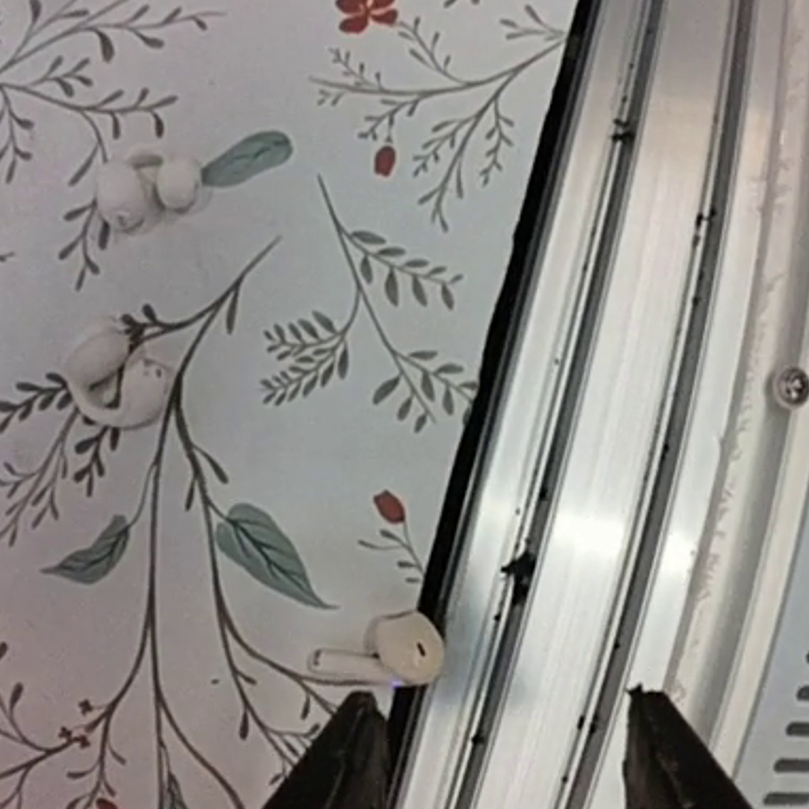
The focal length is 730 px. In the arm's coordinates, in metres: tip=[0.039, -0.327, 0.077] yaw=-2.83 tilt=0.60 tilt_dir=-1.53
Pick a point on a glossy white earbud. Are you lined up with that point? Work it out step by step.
Glossy white earbud: at (406, 650)
Spot straight below the gripper: (453, 610)
Error right in the picture ≈ -0.012 m
Error up in the picture ≈ -0.007 m
Picture right, in the arm's axes = (cos(yaw), sin(yaw)) = (cos(-2.83), sin(-2.83)) = (-0.952, -0.307)
Picture up, in the arm's axes = (-sin(yaw), cos(yaw)) = (0.307, -0.952)
Move = error right × picture right + error up × picture up = -0.012 × (-0.952, -0.307) + (-0.007) × (0.307, -0.952) = (0.009, 0.010) m
New position = tip + move = (0.039, -0.327) + (0.009, 0.010) = (0.048, -0.317) m
Distance to move = √(0.009² + 0.010²) = 0.013 m
Lined up (within 0.02 m)? 0.013 < 0.02, so yes
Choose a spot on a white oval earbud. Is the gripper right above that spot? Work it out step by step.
White oval earbud: at (126, 204)
Spot straight below the gripper: (453, 610)
Error right in the picture ≈ -0.082 m
Error up in the picture ≈ 0.097 m
Picture right, in the arm's axes = (cos(yaw), sin(yaw)) = (cos(-2.83), sin(-2.83)) = (-0.952, -0.307)
Picture up, in the arm's axes = (-sin(yaw), cos(yaw)) = (0.307, -0.952)
Move = error right × picture right + error up × picture up = -0.082 × (-0.952, -0.307) + 0.097 × (0.307, -0.952) = (0.108, -0.067) m
New position = tip + move = (0.039, -0.327) + (0.108, -0.067) = (0.147, -0.394) m
Distance to move = √(0.108² + (-0.067)²) = 0.127 m
Lined up (within 0.02 m)? 0.127 ≥ 0.02, so no
